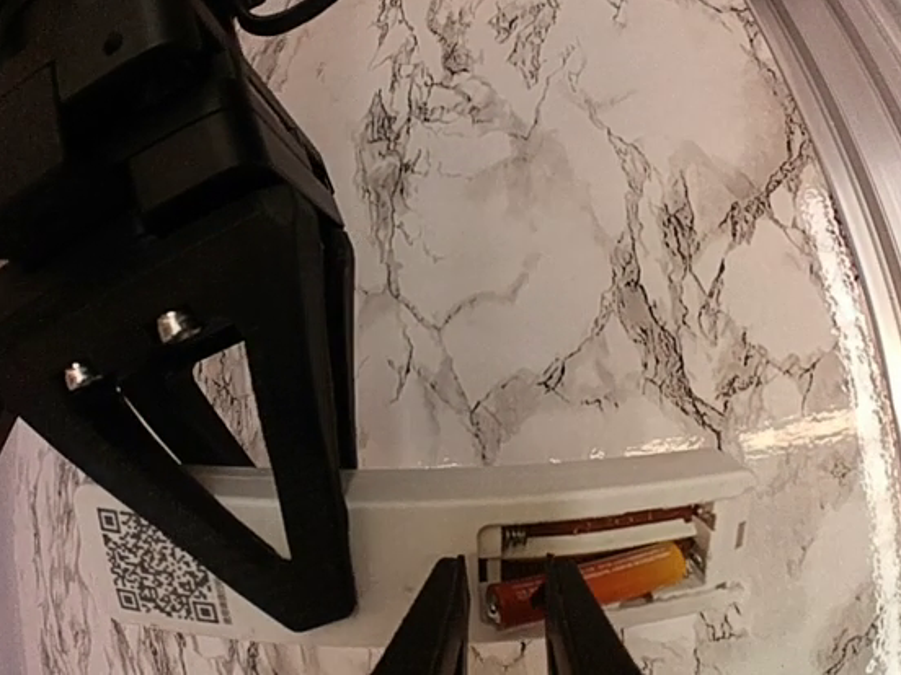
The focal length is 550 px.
**Question:** Is the reddish-orange battery seen at [637, 573] positioned to the left or right of the gripper in this frame?
**Answer:** right

**Question:** I'm teleoperating. How do I nudge the gripper in its own frame to get to the printed QR code seen at [157, 577]? A rough figure will do.
**Answer:** left by 7 centimeters / down by 0 centimeters / back by 1 centimeter

